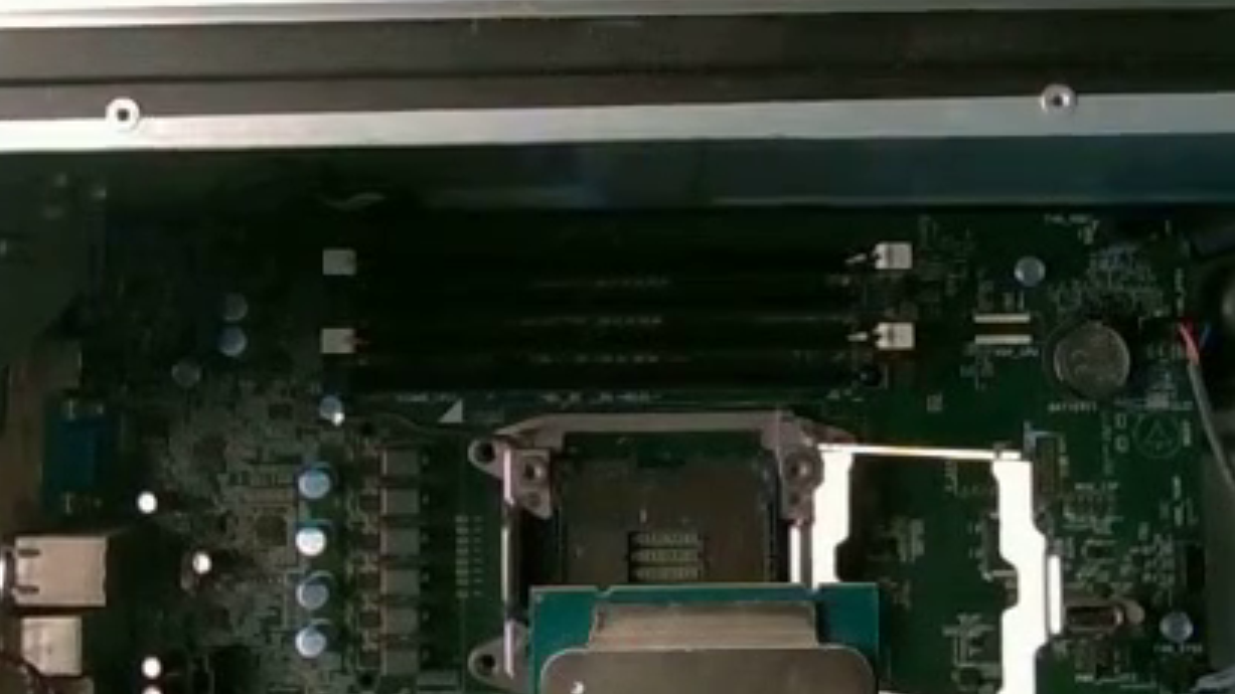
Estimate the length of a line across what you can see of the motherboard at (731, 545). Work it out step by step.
True size ~ 28.0 cm
Opposite edges: (106, 535), (1199, 553)
Size in the image = sqrt((1199 - 106)**2 + (553 - 535)**2) = 1093 px
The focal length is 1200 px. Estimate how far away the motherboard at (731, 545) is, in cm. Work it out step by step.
Distance = focal length * true size / size in the image = 1200 * 28.0 / 1093 = 30.7 cm
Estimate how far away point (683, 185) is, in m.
0.29
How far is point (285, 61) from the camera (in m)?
0.17
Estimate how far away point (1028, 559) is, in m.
0.27
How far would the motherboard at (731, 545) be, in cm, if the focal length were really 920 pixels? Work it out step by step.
Distance = focal length * true size / size in the image = 920 * 28.0 / 1093 = 23.6 cm
